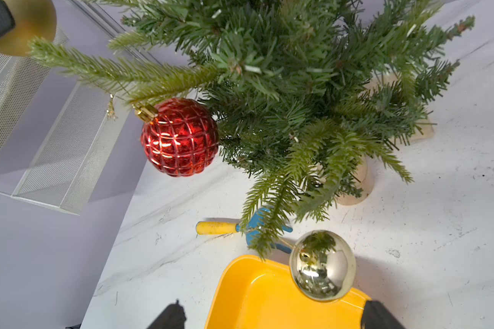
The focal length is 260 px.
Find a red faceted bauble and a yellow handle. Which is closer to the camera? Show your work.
Red faceted bauble: pixel (179, 138), depth ≈ 18.2 cm
Yellow handle: pixel (205, 227), depth ≈ 53.0 cm
Depths: 18.2 < 53.0
Closer to the camera: red faceted bauble
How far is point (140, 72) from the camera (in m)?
0.167
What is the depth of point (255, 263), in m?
0.410
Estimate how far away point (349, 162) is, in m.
0.183
